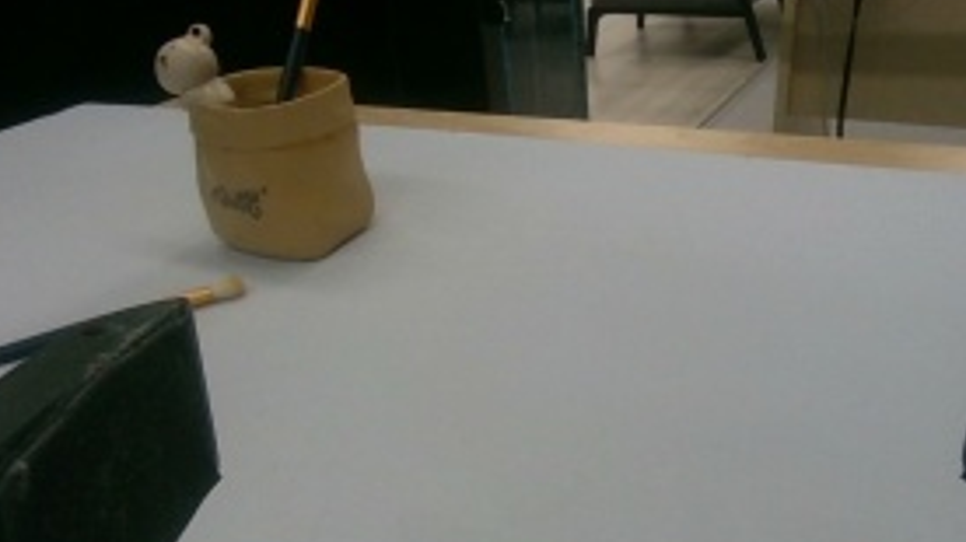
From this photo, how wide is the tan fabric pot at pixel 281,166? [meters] Around 0.080 meters across.
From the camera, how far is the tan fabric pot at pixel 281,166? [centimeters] Around 34.6 centimeters.
